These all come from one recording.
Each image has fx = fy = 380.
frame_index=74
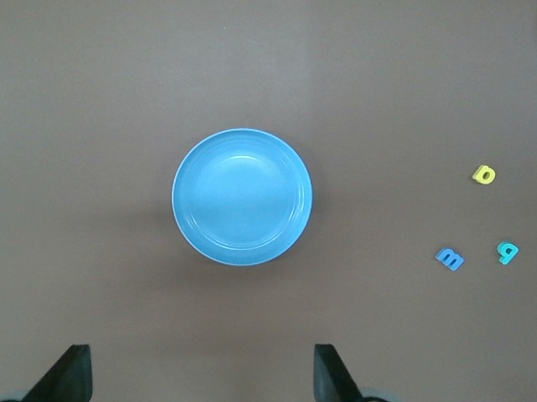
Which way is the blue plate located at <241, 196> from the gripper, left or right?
Right.
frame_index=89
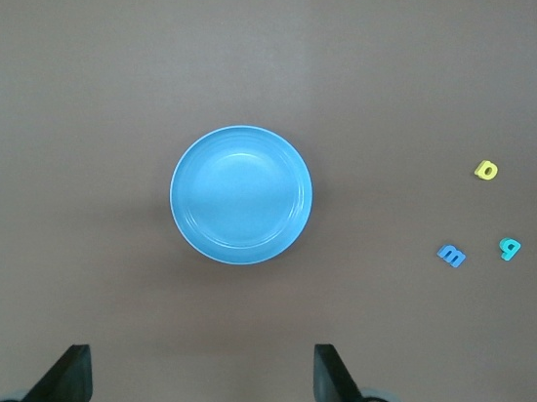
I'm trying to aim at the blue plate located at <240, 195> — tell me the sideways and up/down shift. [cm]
Right by 2.8 cm; up by 4.9 cm.
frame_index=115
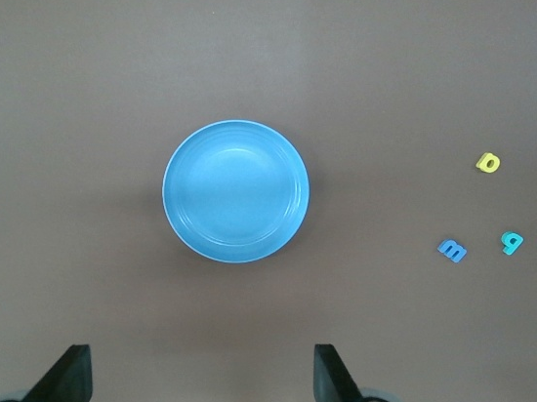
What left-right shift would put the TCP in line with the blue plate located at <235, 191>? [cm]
Right by 2.1 cm.
